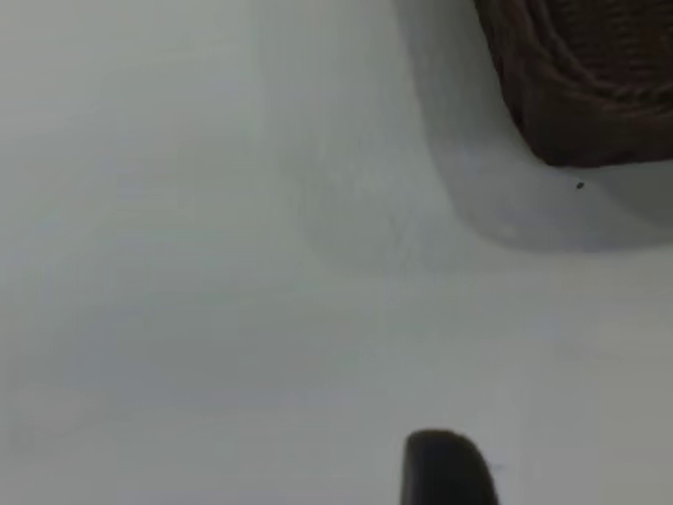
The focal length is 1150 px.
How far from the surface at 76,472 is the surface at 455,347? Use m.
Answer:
approx. 0.154 m
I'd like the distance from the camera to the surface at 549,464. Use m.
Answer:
approx. 0.441 m
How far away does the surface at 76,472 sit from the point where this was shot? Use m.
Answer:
approx. 0.423 m
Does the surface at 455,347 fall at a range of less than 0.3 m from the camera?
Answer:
no
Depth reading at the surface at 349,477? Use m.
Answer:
approx. 0.431 m
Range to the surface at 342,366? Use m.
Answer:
approx. 0.451 m
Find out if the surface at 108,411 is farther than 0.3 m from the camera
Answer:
yes
